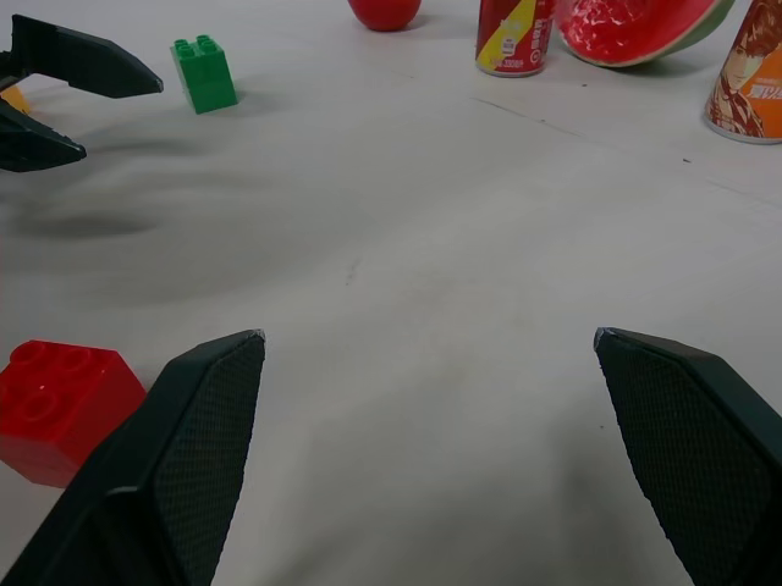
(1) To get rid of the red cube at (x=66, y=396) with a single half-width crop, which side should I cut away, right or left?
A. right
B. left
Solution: B
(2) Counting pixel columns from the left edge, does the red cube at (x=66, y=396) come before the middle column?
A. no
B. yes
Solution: B
